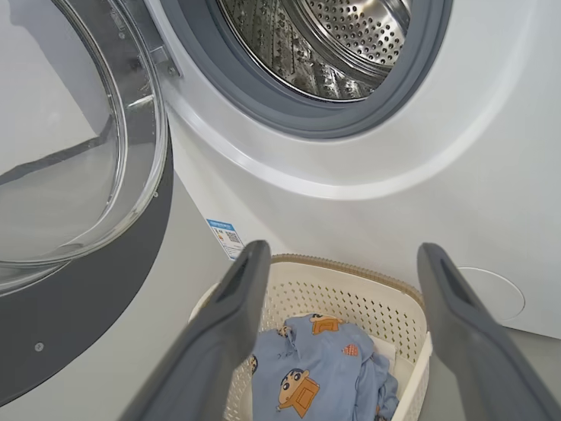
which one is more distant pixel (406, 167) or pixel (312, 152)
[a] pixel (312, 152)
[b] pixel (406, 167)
a
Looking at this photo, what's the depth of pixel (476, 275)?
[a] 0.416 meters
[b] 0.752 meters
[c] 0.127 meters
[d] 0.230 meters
a
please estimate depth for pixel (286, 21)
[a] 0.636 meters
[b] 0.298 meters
a
